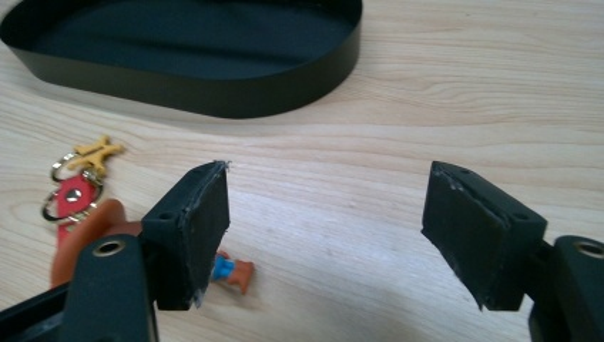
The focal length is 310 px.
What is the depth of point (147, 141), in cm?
18.9
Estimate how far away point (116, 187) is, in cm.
16.9
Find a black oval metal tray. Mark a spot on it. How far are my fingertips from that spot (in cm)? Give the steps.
Where the fingertips would meet: at (326, 188), depth ≈ 11.2 cm
Black oval metal tray: at (238, 60), depth ≈ 22.9 cm
Forward = object depth − fingertip depth = 22.9 − 11.2 = 11.7 cm
Right of the fingertips ≈ -5.5 cm
Down from the fingertips ≈ -8.8 cm
Distance = √(forward² + right² + down²) = √(11.7² + (-5.5)² + (-8.8)²) = 15.6 cm
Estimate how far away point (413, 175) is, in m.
0.156
